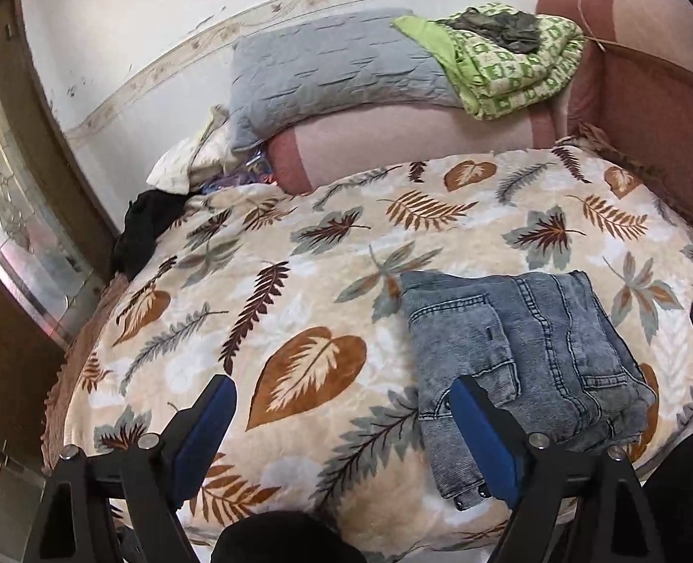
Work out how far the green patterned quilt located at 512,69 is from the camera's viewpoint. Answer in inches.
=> 19.1
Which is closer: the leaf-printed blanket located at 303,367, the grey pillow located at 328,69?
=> leaf-printed blanket
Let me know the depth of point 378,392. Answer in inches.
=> 11.8
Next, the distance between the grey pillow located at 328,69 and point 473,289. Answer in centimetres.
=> 64.4
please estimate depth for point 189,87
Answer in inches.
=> 32.2
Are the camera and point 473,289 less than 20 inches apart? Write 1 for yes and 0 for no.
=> 1
